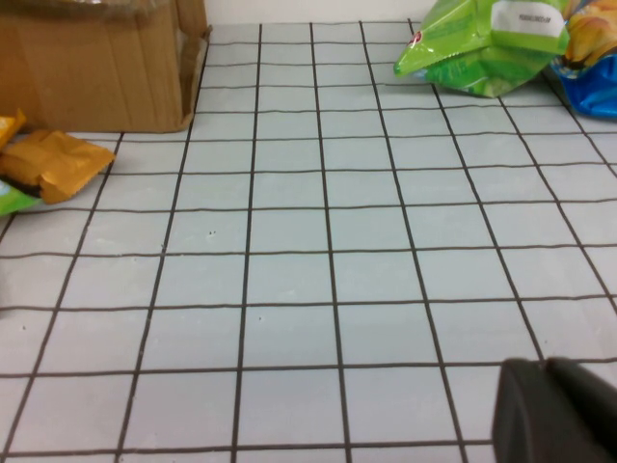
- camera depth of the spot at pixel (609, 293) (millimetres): 335
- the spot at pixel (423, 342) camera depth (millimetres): 305
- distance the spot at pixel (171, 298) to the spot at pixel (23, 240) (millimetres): 102
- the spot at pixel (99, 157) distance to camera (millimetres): 386
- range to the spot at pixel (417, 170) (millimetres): 413
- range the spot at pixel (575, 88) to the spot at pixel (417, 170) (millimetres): 166
